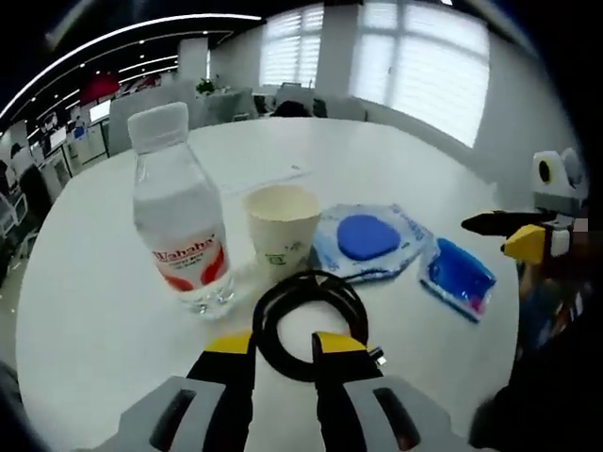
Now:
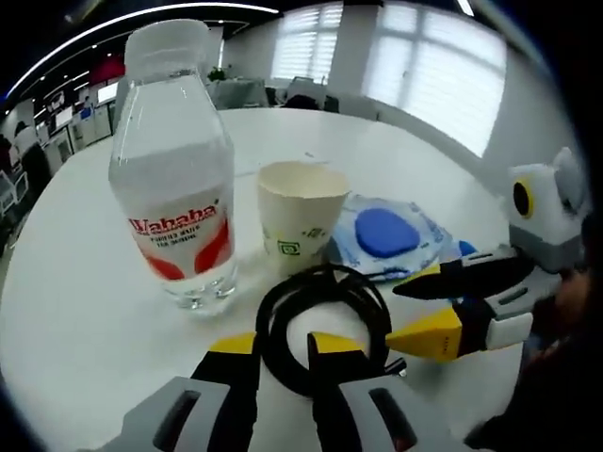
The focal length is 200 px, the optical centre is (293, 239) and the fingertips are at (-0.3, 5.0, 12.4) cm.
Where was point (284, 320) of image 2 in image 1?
[274, 320]
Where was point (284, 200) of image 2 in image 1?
[267, 223]
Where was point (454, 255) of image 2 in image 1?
[434, 253]
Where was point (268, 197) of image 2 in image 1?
[255, 220]
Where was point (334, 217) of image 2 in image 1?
[312, 233]
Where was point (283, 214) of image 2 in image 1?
[268, 234]
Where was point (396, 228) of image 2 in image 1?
[375, 232]
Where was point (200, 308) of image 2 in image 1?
[207, 312]
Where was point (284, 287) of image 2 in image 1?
[273, 292]
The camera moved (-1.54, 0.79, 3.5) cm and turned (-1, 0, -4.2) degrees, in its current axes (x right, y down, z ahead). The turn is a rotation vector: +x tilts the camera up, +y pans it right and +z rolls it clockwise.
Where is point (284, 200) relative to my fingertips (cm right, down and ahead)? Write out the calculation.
Match in image 1: (267, 223)
Lens distortion: too large to triangulate
Depth ~ 13.0 cm
Right of the camera = (x - centre x) * depth / focal length = (284 - 293) * 13.0 / 200 = -0.6 cm
Down from the camera = (y - centre y) * depth / focal length = (200 - 239) * 13.0 / 200 = -2.5 cm
Offset = (right, down, depth) - fingertips = (-0.6, -2.5, 13.0) - (-0.3, 5.0, 12.4) = (-0.3, -7.5, 0.6) cm
Between the fingers? no
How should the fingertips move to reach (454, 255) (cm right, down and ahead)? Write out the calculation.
Match in image 1: (434, 253)
Lens distortion: too large to triangulate
Depth ~ 20.0 cm
Right of the camera ~ 21.3 cm
Down from the camera ~ 2.1 cm
Offset = (right, down, depth) - fingertips = (21.3, 2.1, 20.0) - (-0.3, 5.0, 12.4) = (21.6, -2.9, 7.6) cm
Between the fingers? no
